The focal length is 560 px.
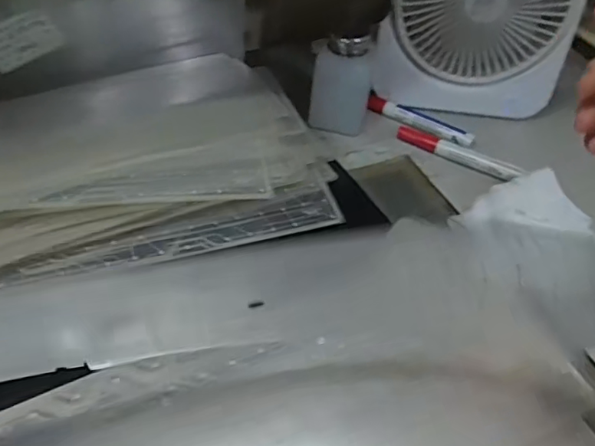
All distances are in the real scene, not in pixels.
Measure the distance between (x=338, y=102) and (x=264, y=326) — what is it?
0.904ft

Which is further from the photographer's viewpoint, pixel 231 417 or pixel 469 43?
pixel 469 43

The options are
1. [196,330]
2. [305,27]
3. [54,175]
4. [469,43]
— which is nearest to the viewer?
[196,330]

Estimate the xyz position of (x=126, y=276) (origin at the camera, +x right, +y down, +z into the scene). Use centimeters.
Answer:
(-11.2, 3.5, 37.2)

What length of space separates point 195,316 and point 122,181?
0.124 meters

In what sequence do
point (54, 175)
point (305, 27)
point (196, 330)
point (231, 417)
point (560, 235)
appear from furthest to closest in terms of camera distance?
1. point (305, 27)
2. point (560, 235)
3. point (54, 175)
4. point (196, 330)
5. point (231, 417)

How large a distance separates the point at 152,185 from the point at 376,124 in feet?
0.889

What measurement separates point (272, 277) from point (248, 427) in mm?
108

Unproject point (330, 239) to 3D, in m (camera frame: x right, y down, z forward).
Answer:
(0.026, 0.013, 0.441)

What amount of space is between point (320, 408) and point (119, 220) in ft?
0.682

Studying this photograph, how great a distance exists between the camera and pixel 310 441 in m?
0.306

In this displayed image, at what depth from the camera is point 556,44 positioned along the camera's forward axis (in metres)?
0.547

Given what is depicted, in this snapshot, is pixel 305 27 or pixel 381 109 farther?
pixel 305 27

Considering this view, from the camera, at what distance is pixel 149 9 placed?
1.691ft

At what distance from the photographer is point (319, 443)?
30.5 cm

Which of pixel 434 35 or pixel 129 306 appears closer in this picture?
pixel 129 306

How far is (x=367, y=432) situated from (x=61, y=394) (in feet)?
0.575

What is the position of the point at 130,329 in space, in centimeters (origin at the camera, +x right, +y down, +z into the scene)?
(-10.1, 6.5, 34.3)

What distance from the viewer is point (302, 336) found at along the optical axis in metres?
0.358

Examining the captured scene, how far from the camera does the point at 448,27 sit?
552 mm

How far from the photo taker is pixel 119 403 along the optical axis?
32.0cm

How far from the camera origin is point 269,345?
0.351 meters

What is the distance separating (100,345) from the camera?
1.087 ft
